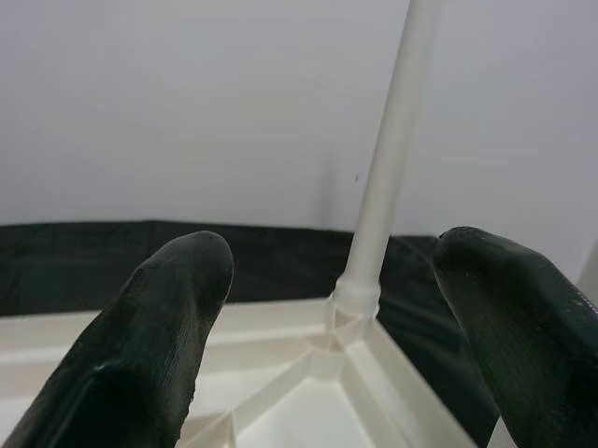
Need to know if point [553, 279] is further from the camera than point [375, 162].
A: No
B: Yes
A
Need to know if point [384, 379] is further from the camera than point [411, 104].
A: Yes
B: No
A
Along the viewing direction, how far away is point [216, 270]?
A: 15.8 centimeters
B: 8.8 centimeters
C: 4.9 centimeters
B
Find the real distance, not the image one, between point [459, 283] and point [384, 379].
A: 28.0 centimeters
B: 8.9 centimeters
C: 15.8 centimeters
A
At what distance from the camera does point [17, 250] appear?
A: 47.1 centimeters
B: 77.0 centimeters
A
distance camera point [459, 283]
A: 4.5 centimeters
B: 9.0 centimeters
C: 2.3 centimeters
B
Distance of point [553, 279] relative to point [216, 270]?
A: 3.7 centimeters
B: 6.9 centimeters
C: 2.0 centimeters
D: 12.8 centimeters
B
